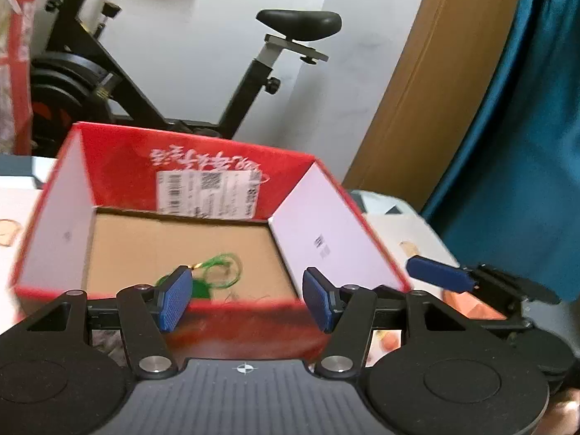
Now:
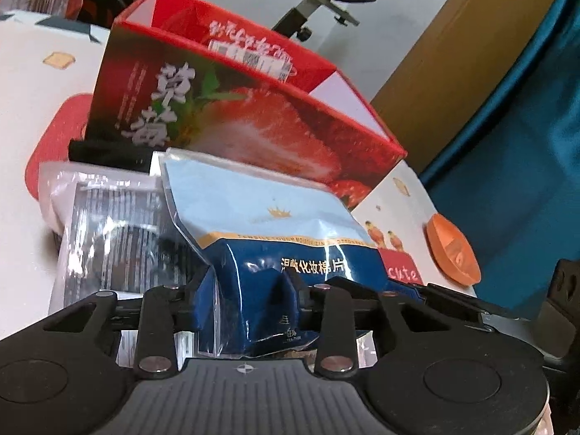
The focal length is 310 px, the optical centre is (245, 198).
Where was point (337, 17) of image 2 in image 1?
[303, 56]
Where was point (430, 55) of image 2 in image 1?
[413, 82]
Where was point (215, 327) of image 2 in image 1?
out of view
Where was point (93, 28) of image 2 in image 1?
[38, 164]
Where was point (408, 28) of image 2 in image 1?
[381, 53]
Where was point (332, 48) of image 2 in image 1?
[305, 87]
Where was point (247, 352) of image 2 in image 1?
out of view
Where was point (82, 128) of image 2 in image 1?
hidden
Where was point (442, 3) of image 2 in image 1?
[413, 17]
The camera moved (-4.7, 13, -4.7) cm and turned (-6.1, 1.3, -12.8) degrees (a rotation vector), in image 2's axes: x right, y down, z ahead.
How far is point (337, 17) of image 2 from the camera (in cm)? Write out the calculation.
In image 1: (303, 56)
Lens distortion: too large to triangulate
Estimated depth ≈ 87.2 cm
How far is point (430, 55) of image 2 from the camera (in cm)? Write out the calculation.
In image 1: (413, 82)
Lens distortion: too large to triangulate
Estimated depth ≈ 62.4 cm
